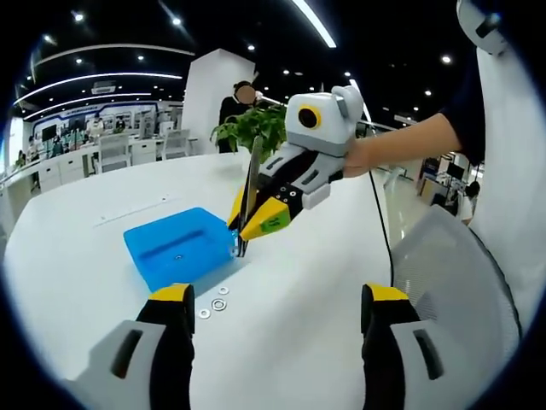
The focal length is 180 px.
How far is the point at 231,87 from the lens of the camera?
9.376 ft

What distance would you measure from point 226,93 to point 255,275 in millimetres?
3502

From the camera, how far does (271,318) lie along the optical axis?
0.196m

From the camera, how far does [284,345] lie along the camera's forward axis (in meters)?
0.160

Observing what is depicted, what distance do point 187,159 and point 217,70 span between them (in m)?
2.645

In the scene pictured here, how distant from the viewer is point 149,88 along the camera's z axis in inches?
139.26

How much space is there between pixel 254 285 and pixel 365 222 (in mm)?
404

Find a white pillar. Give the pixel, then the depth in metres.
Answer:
(212, 93), 2.578 metres

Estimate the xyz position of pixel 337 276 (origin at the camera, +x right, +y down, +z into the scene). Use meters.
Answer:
(0.106, 0.123, 0.283)

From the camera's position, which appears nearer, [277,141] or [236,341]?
[236,341]

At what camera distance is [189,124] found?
2.972 metres

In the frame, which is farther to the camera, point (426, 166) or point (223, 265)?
point (426, 166)

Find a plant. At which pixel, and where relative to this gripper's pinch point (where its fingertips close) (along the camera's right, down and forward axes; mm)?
[257,128], offset (-80, -363, 551)

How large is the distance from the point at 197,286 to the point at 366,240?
0.386 metres

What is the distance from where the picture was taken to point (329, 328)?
7.29 inches

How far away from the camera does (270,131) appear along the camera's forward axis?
2.128 feet

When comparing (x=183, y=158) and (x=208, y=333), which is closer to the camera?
(x=208, y=333)

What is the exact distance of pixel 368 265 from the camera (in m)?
0.316

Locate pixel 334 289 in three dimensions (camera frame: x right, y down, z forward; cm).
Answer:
(9.3, 13.3, 25.4)
